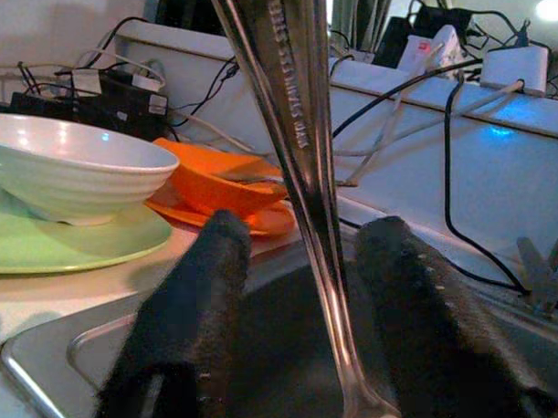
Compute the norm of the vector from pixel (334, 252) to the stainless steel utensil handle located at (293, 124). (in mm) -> 34mm
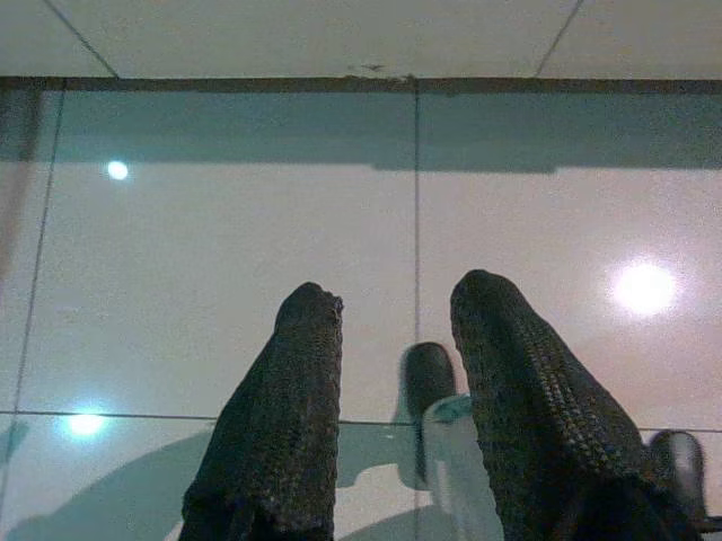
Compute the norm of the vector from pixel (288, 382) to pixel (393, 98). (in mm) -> 694mm
